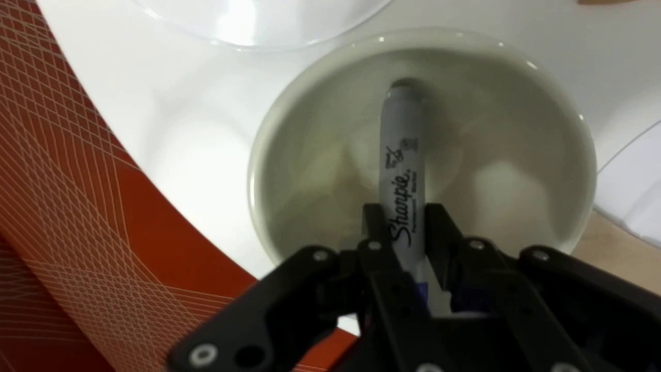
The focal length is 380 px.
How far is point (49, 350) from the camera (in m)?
0.62
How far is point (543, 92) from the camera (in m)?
0.13
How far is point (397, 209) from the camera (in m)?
0.16
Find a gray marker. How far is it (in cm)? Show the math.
Location: (402, 155)
Endpoints: (379, 194), (424, 193)
Apparent size = sqrt((424 - 379)^2 + (194 - 193)^2) = 45 px
Physical size: about 1.9 cm
Distance = focal length * physical size / apparent size = 380 * 1.9 / 45 = 16.0 cm
